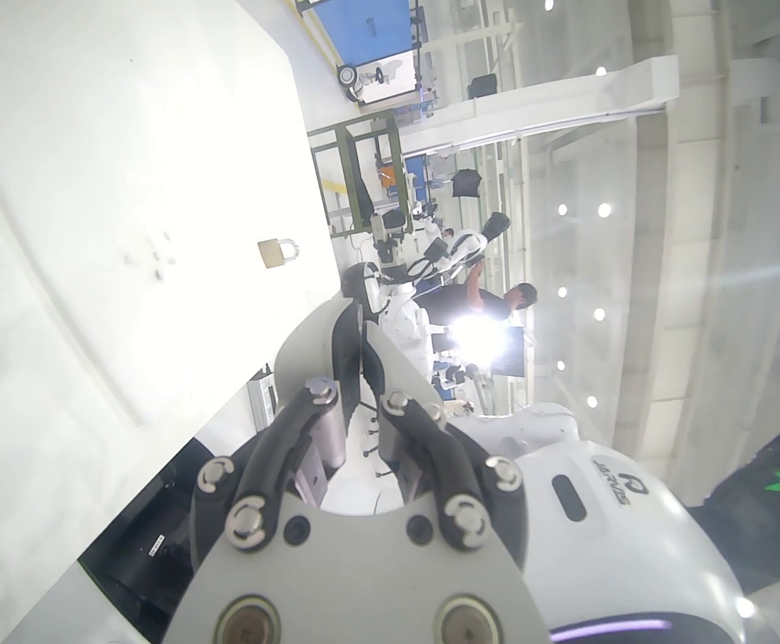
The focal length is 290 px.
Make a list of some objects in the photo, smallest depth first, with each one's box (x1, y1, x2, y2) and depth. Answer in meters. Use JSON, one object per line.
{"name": "brass padlock", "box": [258, 238, 300, 268], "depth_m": 0.472}
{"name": "blue board", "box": [314, 0, 412, 66], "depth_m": 3.172}

